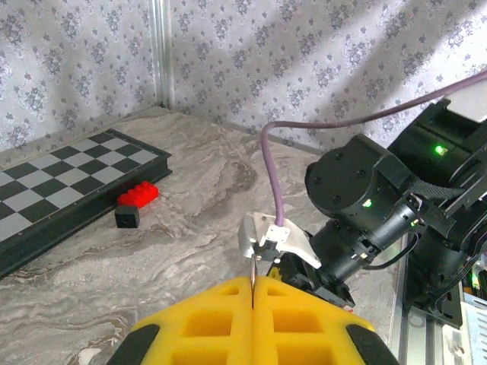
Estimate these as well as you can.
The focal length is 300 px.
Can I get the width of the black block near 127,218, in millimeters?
It measures about 35 mm.

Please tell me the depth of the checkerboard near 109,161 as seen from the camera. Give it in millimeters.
Roughly 549 mm.

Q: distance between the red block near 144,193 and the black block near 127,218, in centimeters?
Roughly 6.6 cm.

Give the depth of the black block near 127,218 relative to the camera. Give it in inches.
It's 18.1 in away.

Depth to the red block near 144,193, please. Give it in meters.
Close to 0.515 m.

